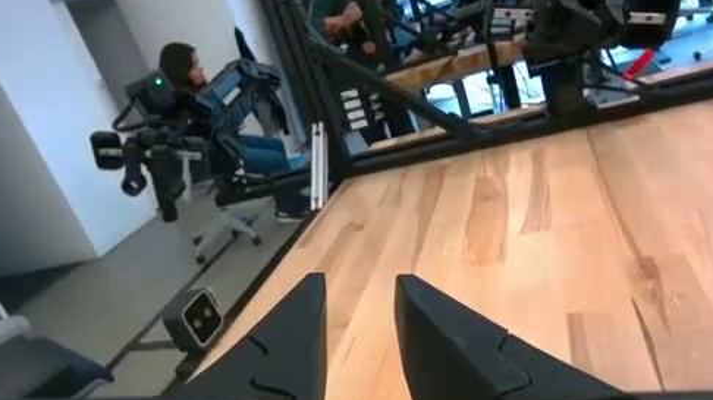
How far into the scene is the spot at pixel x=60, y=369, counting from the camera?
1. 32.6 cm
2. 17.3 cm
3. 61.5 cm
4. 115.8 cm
4.
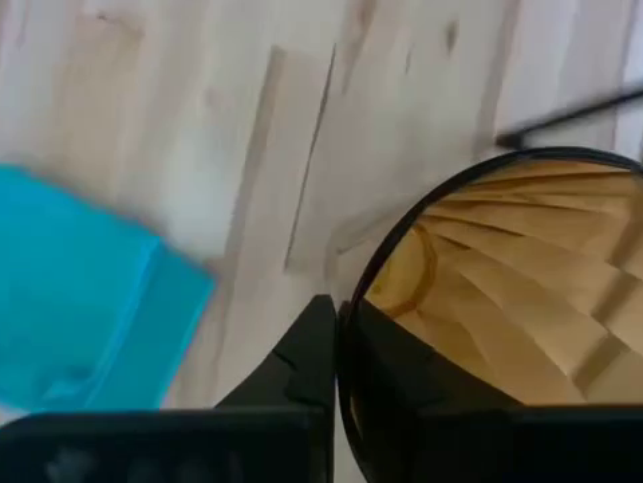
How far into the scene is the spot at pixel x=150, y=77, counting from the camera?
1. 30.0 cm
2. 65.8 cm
1.
